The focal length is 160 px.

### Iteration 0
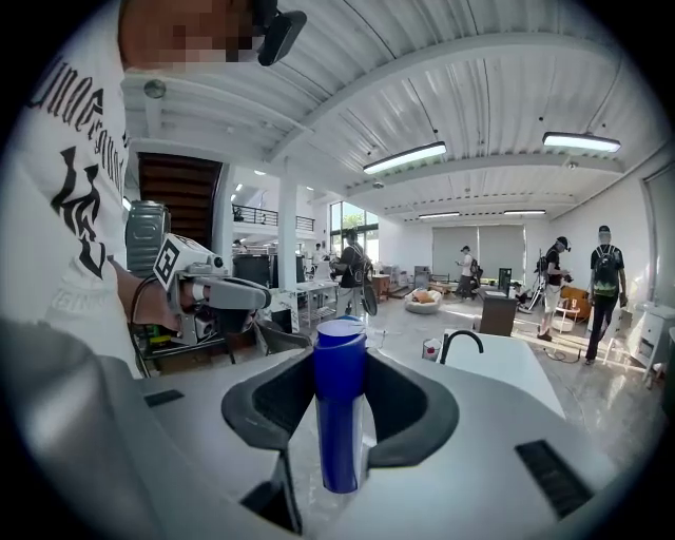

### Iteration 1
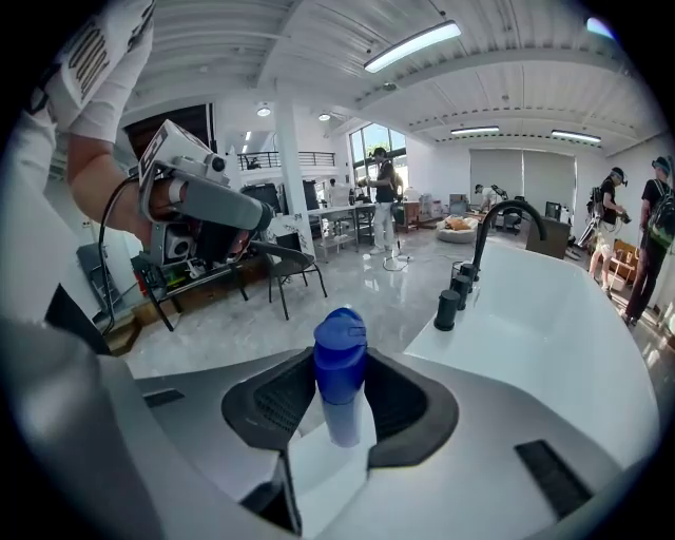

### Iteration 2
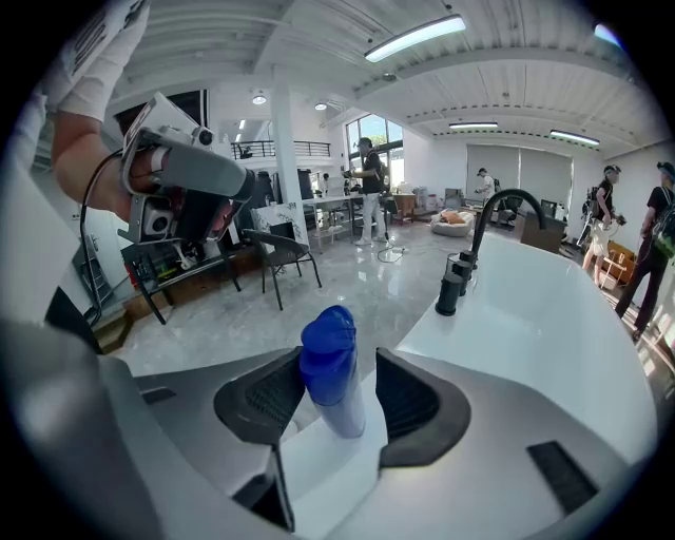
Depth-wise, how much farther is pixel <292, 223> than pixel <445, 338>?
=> 1.57 m
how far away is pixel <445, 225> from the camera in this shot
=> 2.79 m
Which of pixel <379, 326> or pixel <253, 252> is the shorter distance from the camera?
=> Pixel <379, 326>
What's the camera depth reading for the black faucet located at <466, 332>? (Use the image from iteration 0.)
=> 0.66 m
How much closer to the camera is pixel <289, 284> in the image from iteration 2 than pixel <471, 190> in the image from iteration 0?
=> 1.22 m
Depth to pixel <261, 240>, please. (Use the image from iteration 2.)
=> 1.07 m
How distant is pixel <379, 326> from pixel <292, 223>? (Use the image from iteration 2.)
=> 1.48 m
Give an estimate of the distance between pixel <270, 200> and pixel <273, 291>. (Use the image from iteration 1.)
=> 1.42 m
